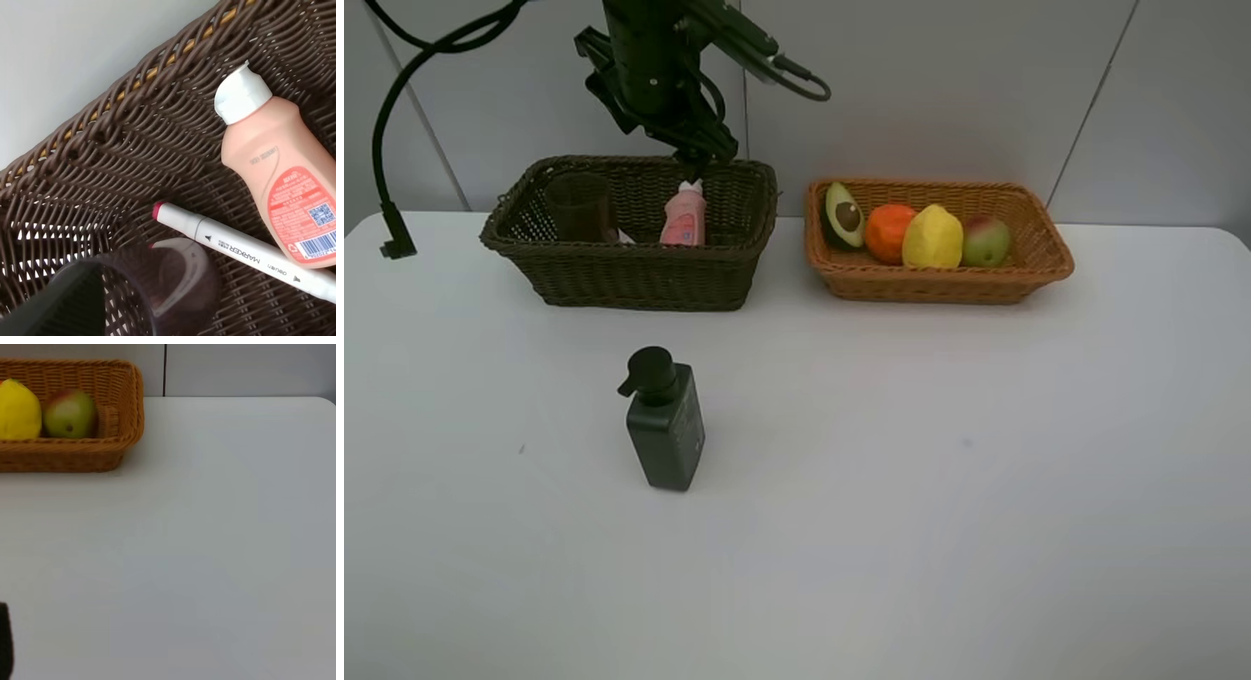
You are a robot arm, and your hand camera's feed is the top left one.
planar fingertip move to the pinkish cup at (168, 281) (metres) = left: 0.035, down: 0.071
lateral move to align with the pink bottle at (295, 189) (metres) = right: 0.032
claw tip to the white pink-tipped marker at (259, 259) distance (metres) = 0.145
